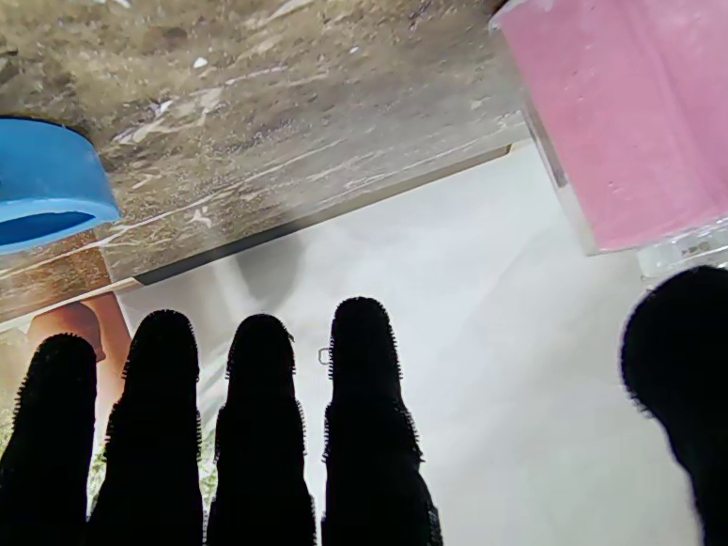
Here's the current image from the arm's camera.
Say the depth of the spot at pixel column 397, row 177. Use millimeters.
511 millimeters
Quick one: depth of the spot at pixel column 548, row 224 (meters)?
0.701 meters
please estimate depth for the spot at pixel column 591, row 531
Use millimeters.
647 millimeters
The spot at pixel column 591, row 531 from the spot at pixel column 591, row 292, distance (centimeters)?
28.1 centimeters
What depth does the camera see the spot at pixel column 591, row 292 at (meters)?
0.699 meters
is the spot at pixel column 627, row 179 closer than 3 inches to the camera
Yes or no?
no
